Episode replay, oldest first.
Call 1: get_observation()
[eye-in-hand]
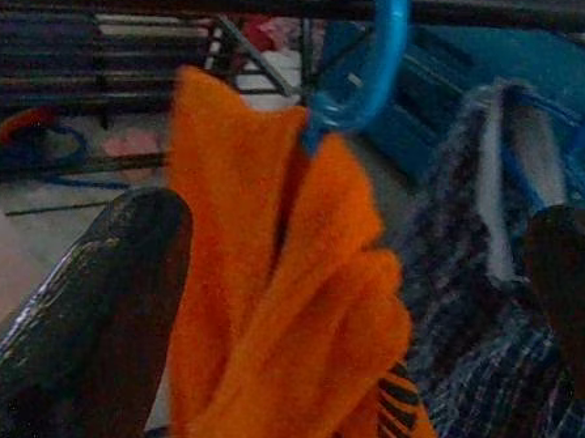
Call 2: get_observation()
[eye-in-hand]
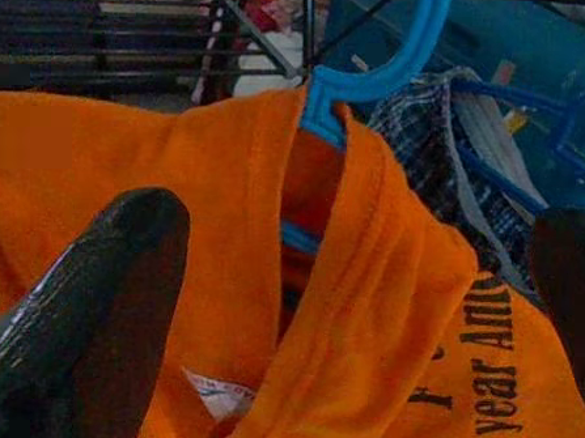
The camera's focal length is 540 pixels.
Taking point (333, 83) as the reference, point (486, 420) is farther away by 5cm.
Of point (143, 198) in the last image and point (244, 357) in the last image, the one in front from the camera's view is point (143, 198) in the last image.
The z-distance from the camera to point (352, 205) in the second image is 16cm.
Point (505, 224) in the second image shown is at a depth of 32cm.
